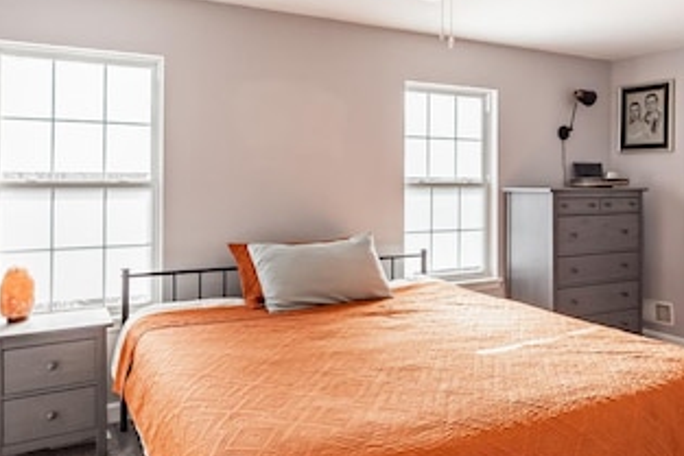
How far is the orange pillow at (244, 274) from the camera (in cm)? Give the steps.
Endpoints: (237, 242), (256, 307)
Actual span ≈ 37.6 cm
Apparent span = √((256 - 237)² + (307 - 242)²) = 68 px
Focal length ≈ 570 px
Depth = focal length · actual span / apparent span = 570 · 37.6 / 68 = 315.2 cm
